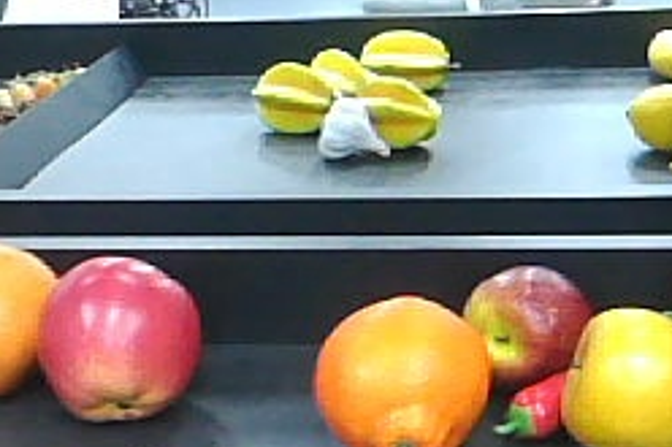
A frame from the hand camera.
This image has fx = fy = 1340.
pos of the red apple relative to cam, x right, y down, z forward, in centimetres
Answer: (-14.5, 0.7, 76.6)
